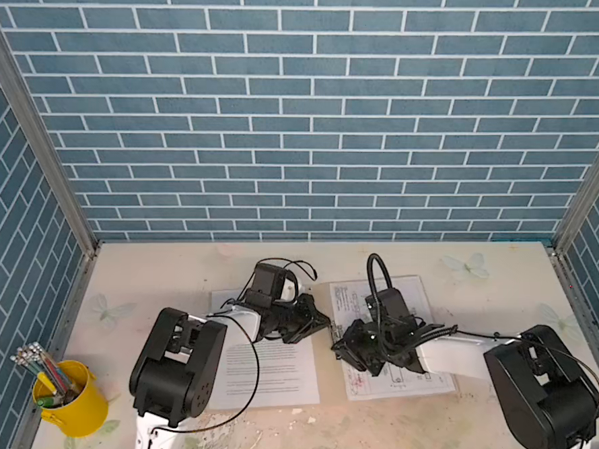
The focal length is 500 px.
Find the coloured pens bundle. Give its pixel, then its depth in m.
(31, 357), 0.827 m
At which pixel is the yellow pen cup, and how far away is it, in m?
(79, 406), 0.842 m
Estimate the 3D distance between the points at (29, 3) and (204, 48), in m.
0.30
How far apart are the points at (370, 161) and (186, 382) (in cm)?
68.1
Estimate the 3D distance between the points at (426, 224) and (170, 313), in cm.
77.6
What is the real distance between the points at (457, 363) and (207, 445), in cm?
48.6
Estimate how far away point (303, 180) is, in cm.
113.7
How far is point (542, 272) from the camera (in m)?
1.22
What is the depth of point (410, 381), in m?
0.99
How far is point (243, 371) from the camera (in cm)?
99.5
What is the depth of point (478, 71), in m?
0.94
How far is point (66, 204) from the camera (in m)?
1.16
